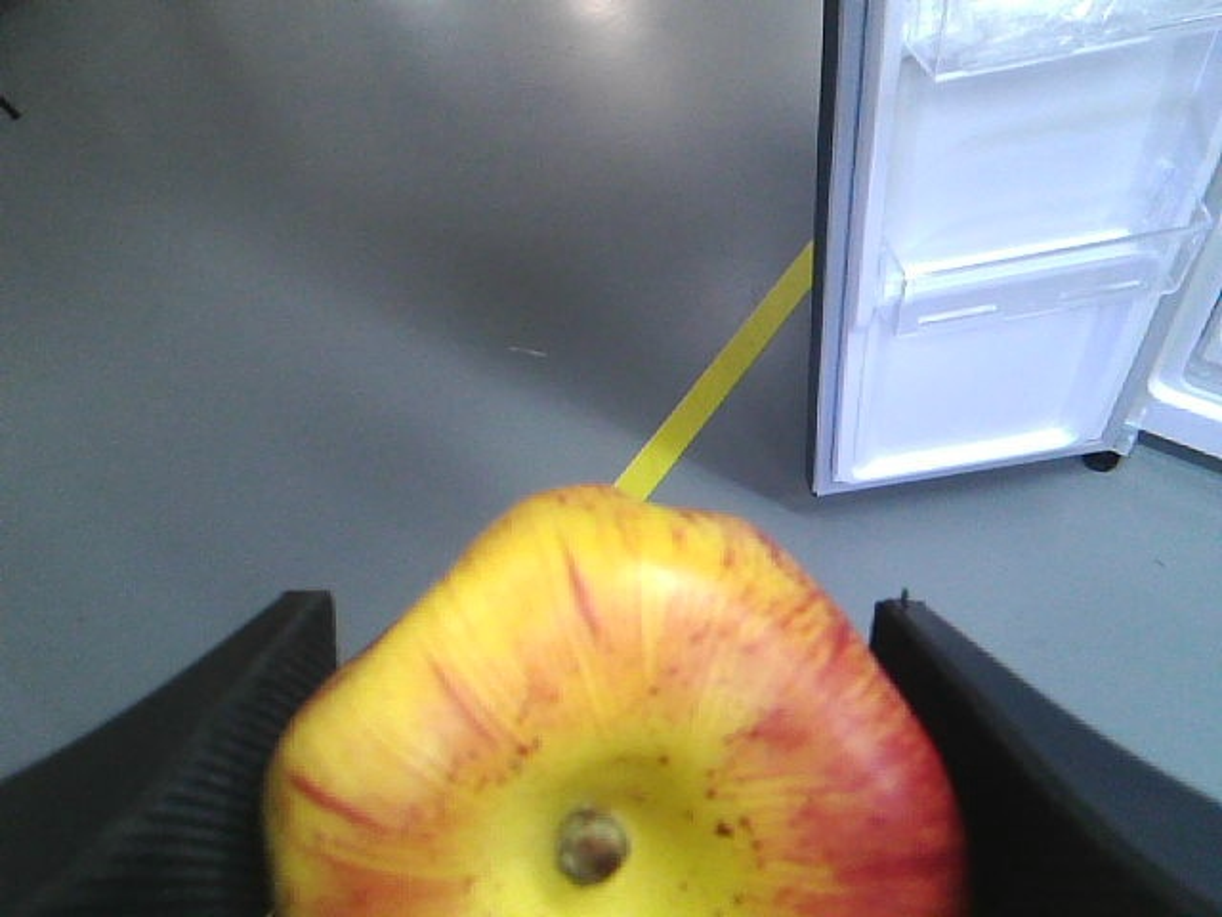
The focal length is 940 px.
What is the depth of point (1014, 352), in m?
1.05
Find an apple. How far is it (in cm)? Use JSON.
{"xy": [625, 717], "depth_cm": 8.9}
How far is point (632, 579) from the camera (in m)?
0.09
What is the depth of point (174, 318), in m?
1.73
